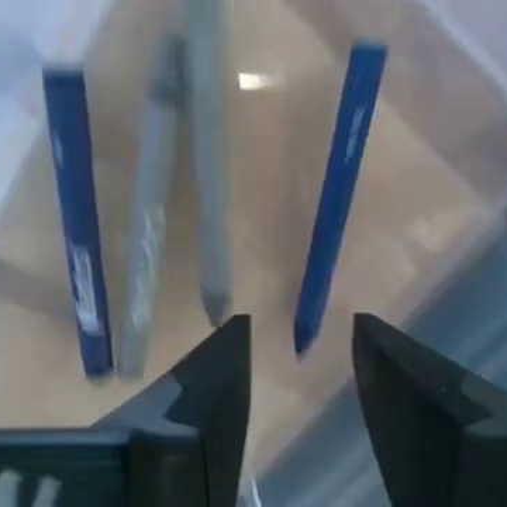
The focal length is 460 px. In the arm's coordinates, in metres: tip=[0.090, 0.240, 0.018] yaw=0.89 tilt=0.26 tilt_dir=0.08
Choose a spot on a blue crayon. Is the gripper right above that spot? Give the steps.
Blue crayon: at (366, 54)
Going straight down, the gripper lands at: (283, 267)
Error right in the image: about 0.015 m
Error up in the image: about 0.059 m
Image right, in the arm's axes = (cos(yaw), sin(yaw)) = (cos(0.89), sin(0.89)) = (0.629, 0.777)
Image up, in the arm's axes = (-sin(yaw), cos(yaw)) = (-0.777, 0.629)
Move = error right * image right + error up * image up = 0.015 * (0.629, 0.777) + 0.059 * (-0.777, 0.629) = (-0.036, 0.049) m
Target = tip + move = (0.090, 0.240) + (-0.036, 0.049) = (0.054, 0.289) m
Length of the move = sqrt((-0.036)^2 + 0.049^2) = 0.061 m
Lined up (within 0.02 m)? 0.061 >= 0.02, so no
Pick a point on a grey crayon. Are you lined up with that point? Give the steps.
Grey crayon: at (166, 83)
Going straight down, the gripper lands at: (283, 267)
Error right in the image: about -0.028 m
Error up in the image: about 0.052 m
Image right, in the arm's axes = (cos(yaw), sin(yaw)) = (cos(0.89), sin(0.89)) = (0.629, 0.777)
Image up, in the arm's axes = (-sin(yaw), cos(yaw)) = (-0.777, 0.629)
Move = error right * image right + error up * image up = -0.028 * (0.629, 0.777) + 0.052 * (-0.777, 0.629) = (-0.058, 0.011) m
Target = tip + move = (0.090, 0.240) + (-0.058, 0.011) = (0.032, 0.251) m
Length of the move = sqrt((-0.058)^2 + 0.011^2) = 0.059 m
Lined up (within 0.02 m)? 0.059 >= 0.02, so no
